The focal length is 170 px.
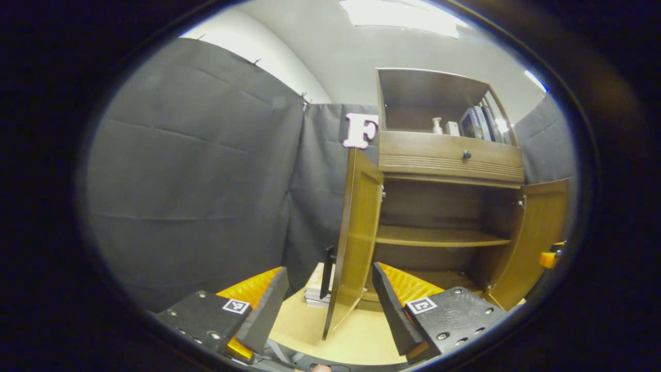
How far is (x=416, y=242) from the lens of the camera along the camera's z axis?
442 millimetres

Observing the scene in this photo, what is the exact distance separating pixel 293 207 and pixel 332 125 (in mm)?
753

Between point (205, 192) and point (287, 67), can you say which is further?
point (287, 67)

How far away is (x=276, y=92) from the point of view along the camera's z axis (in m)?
0.992

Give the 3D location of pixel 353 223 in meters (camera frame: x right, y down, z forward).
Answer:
(0.044, 0.072, 0.286)

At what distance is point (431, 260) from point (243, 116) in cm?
140.2

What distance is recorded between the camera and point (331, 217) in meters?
1.049

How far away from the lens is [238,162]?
0.782 metres

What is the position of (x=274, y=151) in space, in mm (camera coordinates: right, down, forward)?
(-351, -274, 1002)

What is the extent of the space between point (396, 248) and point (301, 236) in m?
0.619

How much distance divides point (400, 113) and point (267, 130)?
838 millimetres

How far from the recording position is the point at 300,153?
3.802 ft

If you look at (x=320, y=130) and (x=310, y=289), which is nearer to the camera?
(x=310, y=289)

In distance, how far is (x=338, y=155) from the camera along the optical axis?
1125mm

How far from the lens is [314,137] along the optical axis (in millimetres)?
1176

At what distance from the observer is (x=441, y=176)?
0.429 m

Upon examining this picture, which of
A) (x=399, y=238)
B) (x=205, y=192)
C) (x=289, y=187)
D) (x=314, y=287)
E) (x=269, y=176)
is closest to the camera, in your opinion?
(x=399, y=238)

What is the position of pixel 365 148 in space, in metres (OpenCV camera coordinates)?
(0.254, -0.319, 1.097)

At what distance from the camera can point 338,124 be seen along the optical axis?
3.860 ft

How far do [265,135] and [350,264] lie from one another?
0.949 meters

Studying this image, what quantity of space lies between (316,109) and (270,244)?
120.7cm

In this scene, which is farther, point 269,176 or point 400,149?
point 269,176

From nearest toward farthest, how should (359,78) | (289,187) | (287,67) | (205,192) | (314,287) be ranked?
(314,287) < (205,192) < (289,187) < (287,67) < (359,78)
